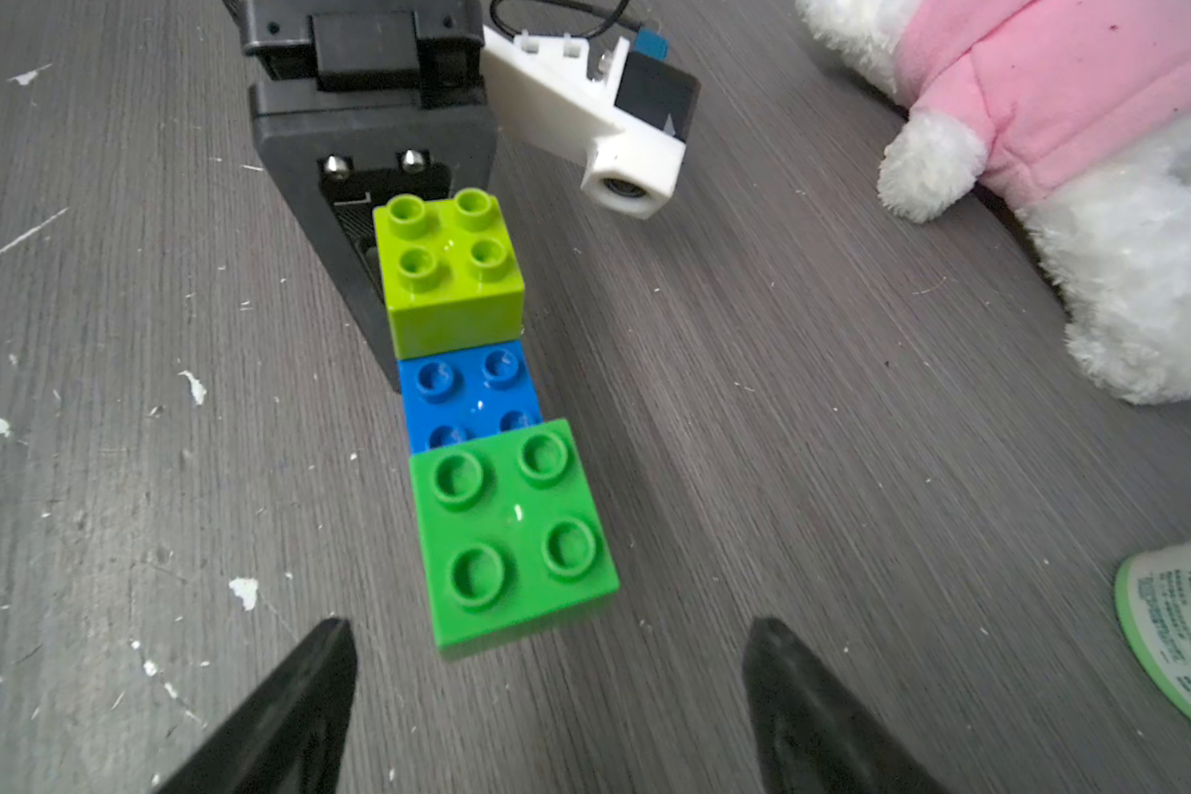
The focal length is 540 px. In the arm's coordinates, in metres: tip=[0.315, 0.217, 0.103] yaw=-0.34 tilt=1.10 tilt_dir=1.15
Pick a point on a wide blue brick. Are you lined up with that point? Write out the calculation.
Wide blue brick: pixel (472, 391)
Spot straight below the gripper: (570, 642)
Offset right in the picture ≈ -0.023 m
Offset up in the picture ≈ 0.050 m
Picture right, in the arm's axes = (cos(yaw), sin(yaw)) = (cos(-0.34), sin(-0.34)) = (0.943, -0.333)
Picture up, in the arm's axes = (-sin(yaw), cos(yaw)) = (0.333, 0.943)
Move = offset right · picture right + offset up · picture up = -0.023 · (0.943, -0.333) + 0.050 · (0.333, 0.943) = (-0.005, 0.055) m
New position = tip + move = (0.315, 0.217) + (-0.005, 0.055) = (0.310, 0.272) m
Length of the move = √((-0.005)² + 0.055²) = 0.055 m
Lined up (within 0.02 m)? 0.055 ≥ 0.02, so no
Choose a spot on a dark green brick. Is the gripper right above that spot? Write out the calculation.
Dark green brick: pixel (513, 533)
Spot straight below the gripper: (570, 642)
Offset right in the picture ≈ -0.012 m
Offset up in the picture ≈ 0.014 m
Picture right, in the arm's axes = (cos(yaw), sin(yaw)) = (cos(-0.34), sin(-0.34)) = (0.943, -0.333)
Picture up, in the arm's axes = (-sin(yaw), cos(yaw)) = (0.333, 0.943)
Move = offset right · picture right + offset up · picture up = -0.012 · (0.943, -0.333) + 0.014 · (0.333, 0.943) = (-0.007, 0.017) m
New position = tip + move = (0.315, 0.217) + (-0.007, 0.017) = (0.308, 0.234) m
Length of the move = √((-0.007)² + 0.017²) = 0.018 m
Lined up (within 0.02 m)? 0.018 < 0.02, so yes
